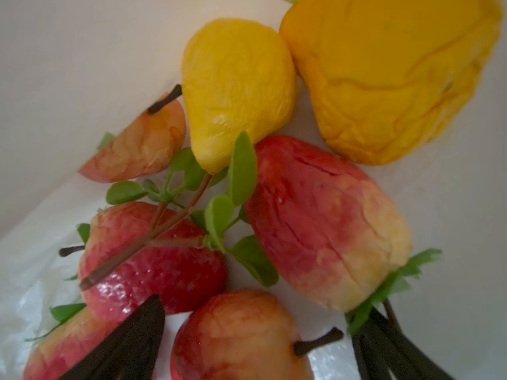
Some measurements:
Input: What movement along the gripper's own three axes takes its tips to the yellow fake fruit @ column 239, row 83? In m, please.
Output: Left 0.005 metres, then up 0.083 metres, then forward 0.024 metres.
